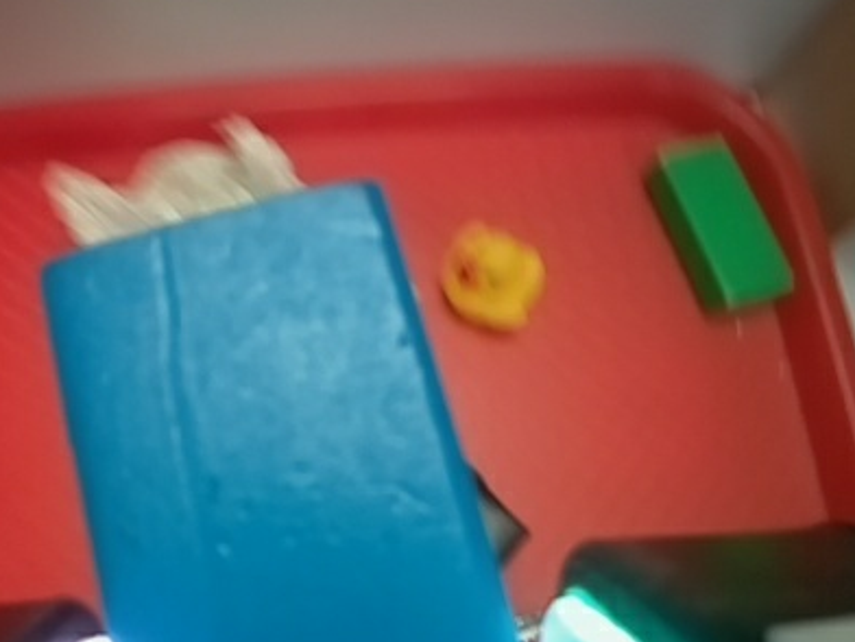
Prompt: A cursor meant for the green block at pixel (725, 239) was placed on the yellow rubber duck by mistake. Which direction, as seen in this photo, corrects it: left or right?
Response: right

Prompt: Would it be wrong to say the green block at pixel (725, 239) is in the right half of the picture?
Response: no

